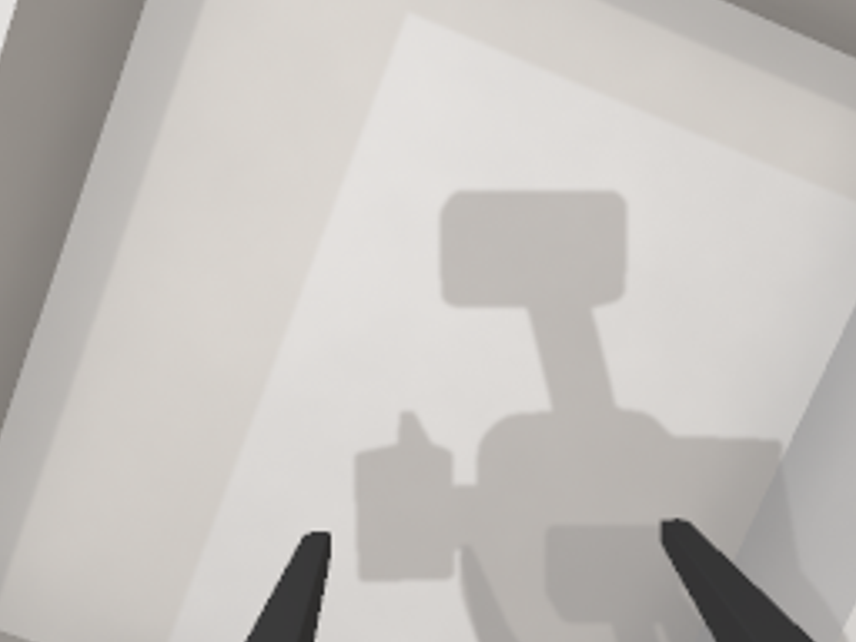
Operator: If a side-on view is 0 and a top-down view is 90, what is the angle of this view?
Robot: 82 deg
